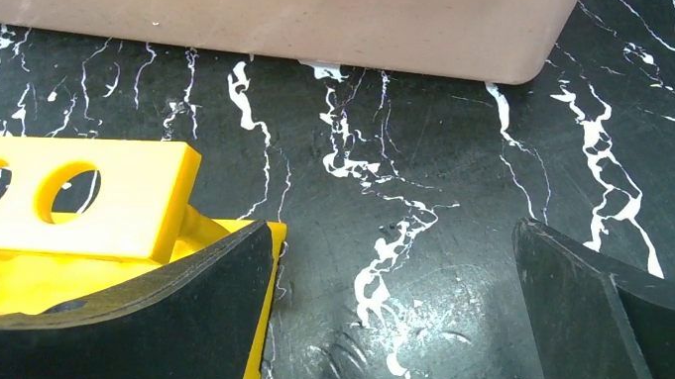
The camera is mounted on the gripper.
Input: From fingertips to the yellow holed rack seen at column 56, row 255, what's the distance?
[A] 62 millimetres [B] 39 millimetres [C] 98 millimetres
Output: C
